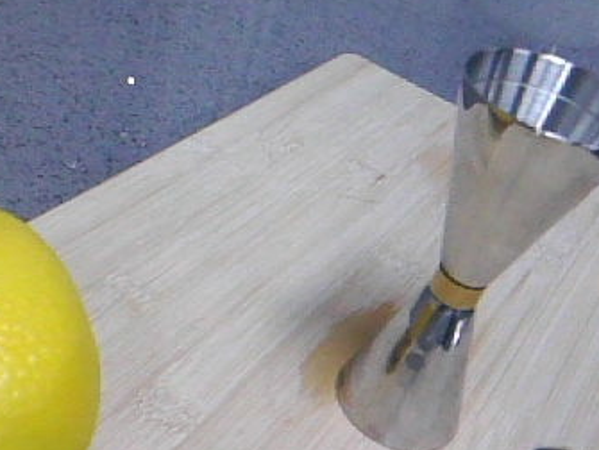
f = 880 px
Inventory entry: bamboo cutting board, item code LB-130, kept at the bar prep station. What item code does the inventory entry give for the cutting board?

The item code given is LB-130.

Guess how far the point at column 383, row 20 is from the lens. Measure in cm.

59.1 centimetres

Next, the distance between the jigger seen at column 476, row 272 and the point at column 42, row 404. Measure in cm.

11.8 centimetres

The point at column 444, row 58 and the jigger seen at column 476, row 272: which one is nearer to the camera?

the jigger seen at column 476, row 272

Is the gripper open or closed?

Can't tell, no gripper is clearly visible.

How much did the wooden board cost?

The photo can't show that.

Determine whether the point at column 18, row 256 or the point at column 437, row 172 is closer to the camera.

the point at column 18, row 256

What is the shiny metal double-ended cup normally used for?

It is normally used to measure liquids when mixing drinks.

